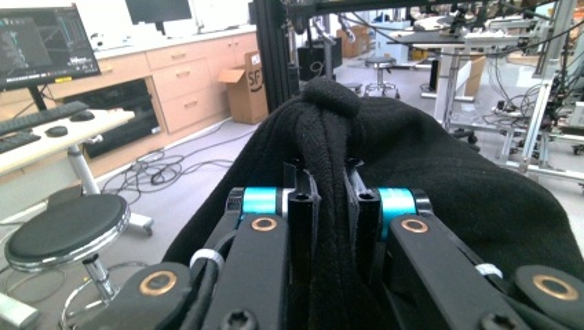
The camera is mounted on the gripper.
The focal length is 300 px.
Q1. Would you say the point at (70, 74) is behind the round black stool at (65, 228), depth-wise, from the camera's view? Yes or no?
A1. yes

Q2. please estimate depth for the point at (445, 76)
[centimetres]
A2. 217.4 centimetres

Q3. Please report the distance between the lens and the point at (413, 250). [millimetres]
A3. 63 millimetres

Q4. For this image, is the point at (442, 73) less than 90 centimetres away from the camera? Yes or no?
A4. no

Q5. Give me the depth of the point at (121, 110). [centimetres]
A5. 136.8 centimetres

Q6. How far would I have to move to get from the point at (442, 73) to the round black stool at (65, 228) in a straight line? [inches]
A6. 94.5 inches

